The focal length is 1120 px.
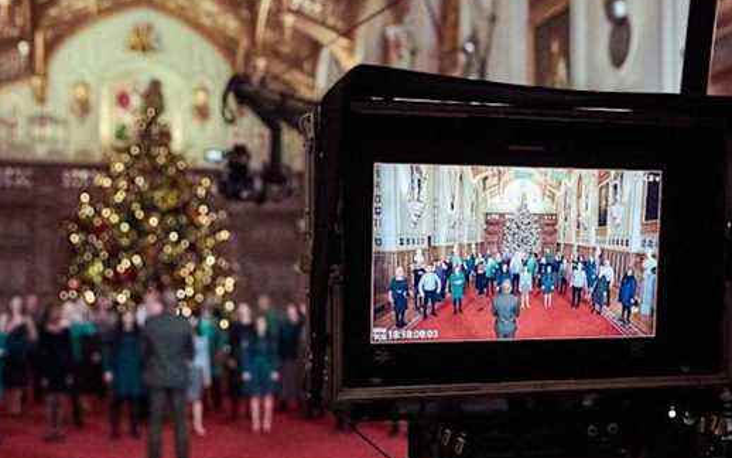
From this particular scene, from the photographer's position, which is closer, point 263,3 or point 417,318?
point 417,318

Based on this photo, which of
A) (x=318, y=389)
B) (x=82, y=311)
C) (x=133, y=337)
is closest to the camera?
(x=318, y=389)

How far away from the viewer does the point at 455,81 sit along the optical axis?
210 cm

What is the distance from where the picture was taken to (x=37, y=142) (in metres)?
28.0

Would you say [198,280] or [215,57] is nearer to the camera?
[198,280]

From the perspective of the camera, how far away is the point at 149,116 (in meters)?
21.5

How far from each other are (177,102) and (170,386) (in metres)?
20.6

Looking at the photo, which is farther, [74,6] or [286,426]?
[74,6]

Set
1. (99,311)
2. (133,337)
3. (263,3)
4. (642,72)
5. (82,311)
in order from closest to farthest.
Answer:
(642,72) < (133,337) < (82,311) < (99,311) < (263,3)

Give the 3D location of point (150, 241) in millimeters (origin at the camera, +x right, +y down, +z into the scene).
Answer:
(-3974, 225, 20905)

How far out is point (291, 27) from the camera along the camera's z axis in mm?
24514

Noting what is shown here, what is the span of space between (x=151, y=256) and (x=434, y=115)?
19.2 m

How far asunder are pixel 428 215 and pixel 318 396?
1.42ft

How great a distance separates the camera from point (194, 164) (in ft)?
91.8

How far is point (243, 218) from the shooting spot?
87.7 feet

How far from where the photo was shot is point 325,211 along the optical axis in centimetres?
214

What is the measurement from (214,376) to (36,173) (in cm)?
1261

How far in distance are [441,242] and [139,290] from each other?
18939mm

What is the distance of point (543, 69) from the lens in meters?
13.0

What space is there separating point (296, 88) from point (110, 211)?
8953 millimetres

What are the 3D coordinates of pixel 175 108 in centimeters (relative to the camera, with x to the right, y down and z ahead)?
(-483, -307, 2880)

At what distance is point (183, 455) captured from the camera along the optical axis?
9108 millimetres

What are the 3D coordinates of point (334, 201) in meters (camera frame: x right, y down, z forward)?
(-0.06, -0.05, 2.14)
